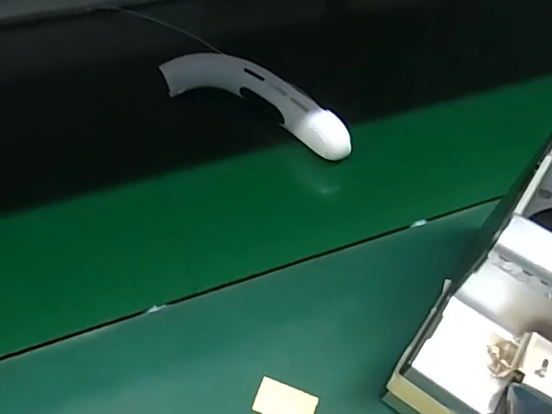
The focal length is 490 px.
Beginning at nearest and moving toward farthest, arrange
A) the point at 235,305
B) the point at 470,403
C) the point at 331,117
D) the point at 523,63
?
the point at 470,403
the point at 235,305
the point at 331,117
the point at 523,63

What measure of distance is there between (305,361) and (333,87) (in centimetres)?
129.2

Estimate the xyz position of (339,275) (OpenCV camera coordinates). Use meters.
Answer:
(0.051, 0.055, 0.393)

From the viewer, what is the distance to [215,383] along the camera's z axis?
0.34 m

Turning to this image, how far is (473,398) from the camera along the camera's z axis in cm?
27.8

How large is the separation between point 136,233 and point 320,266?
0.22 meters

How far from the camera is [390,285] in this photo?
38.8cm

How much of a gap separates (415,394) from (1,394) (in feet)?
0.90

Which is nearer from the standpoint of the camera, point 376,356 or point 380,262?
point 376,356

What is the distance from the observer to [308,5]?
55.02 inches

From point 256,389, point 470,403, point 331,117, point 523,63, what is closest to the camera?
point 470,403

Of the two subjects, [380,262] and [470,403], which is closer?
[470,403]

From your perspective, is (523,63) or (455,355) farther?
(523,63)

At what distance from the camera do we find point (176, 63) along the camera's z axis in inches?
18.89

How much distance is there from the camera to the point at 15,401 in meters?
0.33

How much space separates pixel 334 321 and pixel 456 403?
11.3 centimetres

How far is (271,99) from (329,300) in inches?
8.12

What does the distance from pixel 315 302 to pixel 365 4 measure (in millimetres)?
1236

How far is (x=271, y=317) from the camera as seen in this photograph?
371 mm

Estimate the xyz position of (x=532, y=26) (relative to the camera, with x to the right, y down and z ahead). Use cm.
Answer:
(47.8, -33.5, 91.4)

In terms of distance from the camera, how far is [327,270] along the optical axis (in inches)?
15.57

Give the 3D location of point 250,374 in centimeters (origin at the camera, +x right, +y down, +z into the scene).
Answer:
(-1.8, 11.9, 34.7)

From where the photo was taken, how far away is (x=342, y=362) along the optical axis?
356 mm
